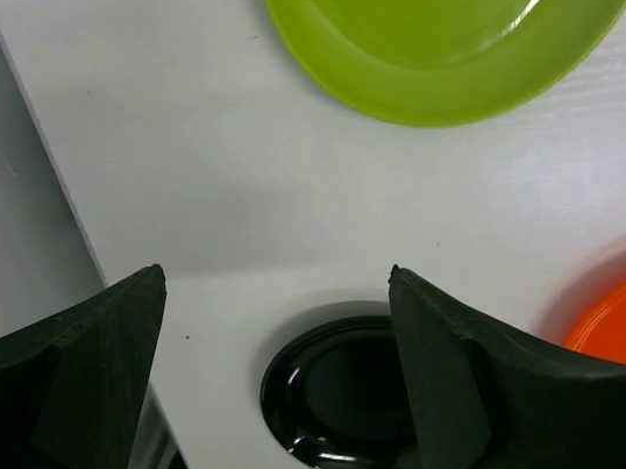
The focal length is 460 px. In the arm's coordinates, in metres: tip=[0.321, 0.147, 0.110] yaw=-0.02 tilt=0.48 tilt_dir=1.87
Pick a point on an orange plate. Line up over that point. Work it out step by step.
Orange plate: pixel (621, 331)
Where the gripper would land: (313, 178)
Offset right in the picture ~ 0.176 m
Offset up in the picture ~ -0.083 m
Picture right, in the arm's axes = (cos(yaw), sin(yaw)) = (cos(-0.02), sin(-0.02)) = (1.000, -0.020)
Picture up, in the arm's axes = (-sin(yaw), cos(yaw)) = (0.020, 1.000)
Move = offset right * picture right + offset up * picture up = 0.176 * (1.000, -0.020) + (-0.083) * (0.020, 1.000) = (0.174, -0.087) m
New position = tip + move = (0.321, 0.147) + (0.174, -0.087) = (0.495, 0.060) m
Length of the move = sqrt(0.174**2 + (-0.087)**2) = 0.195 m
Already lined up (within 0.02 m)? 0.195 >= 0.02, so no
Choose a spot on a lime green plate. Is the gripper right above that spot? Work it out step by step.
Lime green plate: pixel (425, 34)
Where the gripper would land: (313, 178)
Offset right in the picture ~ 0.050 m
Offset up in the picture ~ 0.072 m
Picture right, in the arm's axes = (cos(yaw), sin(yaw)) = (cos(-0.02), sin(-0.02)) = (1.000, -0.020)
Picture up, in the arm's axes = (-sin(yaw), cos(yaw)) = (0.020, 1.000)
Move = offset right * picture right + offset up * picture up = 0.050 * (1.000, -0.020) + 0.072 * (0.020, 1.000) = (0.051, 0.071) m
New position = tip + move = (0.321, 0.147) + (0.051, 0.071) = (0.372, 0.218) m
Length of the move = sqrt(0.051**2 + 0.071**2) = 0.087 m
Lined up (within 0.02 m)? 0.087 >= 0.02, so no
